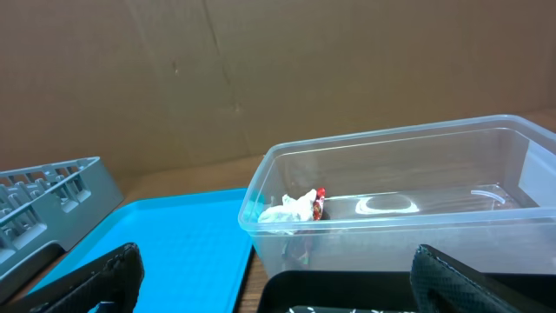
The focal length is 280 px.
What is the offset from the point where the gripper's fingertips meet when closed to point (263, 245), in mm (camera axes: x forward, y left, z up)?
(176, 11, -52)

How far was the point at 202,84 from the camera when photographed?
0.58 metres

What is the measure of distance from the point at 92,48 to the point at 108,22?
69 mm

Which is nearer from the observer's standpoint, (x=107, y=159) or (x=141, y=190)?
(x=141, y=190)

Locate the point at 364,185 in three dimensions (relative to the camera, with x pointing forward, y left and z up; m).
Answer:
(0.411, -0.130, -0.044)

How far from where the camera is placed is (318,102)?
0.57 meters

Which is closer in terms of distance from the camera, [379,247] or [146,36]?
[379,247]

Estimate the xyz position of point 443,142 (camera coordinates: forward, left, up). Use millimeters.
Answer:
(361, -216, 17)

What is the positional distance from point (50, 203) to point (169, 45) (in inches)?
13.73

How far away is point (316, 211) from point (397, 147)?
13.9cm

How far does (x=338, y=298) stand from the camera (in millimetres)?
256

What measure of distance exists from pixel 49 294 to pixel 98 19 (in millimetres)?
648

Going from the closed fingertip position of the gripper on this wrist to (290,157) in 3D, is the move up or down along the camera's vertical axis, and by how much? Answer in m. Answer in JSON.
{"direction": "up", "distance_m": 0.031}

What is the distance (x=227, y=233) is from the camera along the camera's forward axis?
16.15 inches

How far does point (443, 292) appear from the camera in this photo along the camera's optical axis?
0.08 m

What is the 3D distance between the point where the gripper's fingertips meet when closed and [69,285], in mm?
56

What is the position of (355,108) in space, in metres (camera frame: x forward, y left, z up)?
(0.568, -0.162, 0.095)

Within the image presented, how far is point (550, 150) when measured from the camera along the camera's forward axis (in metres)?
0.28

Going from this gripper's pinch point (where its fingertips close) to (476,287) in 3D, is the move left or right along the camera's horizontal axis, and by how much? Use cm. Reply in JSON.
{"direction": "right", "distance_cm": 4.7}

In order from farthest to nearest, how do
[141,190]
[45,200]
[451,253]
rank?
[141,190]
[45,200]
[451,253]

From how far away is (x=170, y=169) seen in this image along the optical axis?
2.261 ft

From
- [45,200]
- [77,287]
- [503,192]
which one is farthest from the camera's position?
[45,200]

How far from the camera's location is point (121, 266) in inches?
3.27

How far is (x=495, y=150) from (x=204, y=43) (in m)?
0.51

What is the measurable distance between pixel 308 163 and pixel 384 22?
0.30 metres

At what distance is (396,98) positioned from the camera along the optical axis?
549 mm

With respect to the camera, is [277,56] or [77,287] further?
[277,56]
